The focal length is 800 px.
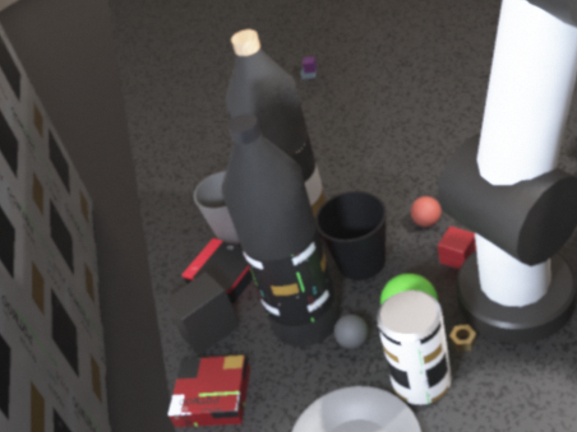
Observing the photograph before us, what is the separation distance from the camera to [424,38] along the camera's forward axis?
140.8 centimetres

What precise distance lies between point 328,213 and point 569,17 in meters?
0.444

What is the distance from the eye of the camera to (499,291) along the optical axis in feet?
2.952

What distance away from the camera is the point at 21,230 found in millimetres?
1745

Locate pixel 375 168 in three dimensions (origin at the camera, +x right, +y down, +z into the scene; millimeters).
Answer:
(130, -70, 1184)

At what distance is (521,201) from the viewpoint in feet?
2.553

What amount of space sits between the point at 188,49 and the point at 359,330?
827 millimetres

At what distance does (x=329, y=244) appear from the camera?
98.9 centimetres

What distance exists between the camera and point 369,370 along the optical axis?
933 millimetres

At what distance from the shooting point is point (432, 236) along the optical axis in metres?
1.061

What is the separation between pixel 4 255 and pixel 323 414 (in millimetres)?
924

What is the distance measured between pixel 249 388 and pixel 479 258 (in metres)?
0.307

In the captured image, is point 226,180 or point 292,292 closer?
point 226,180

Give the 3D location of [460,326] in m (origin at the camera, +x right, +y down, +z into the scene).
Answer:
(0.199, 0.129, 0.930)

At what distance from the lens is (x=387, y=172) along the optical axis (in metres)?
1.172
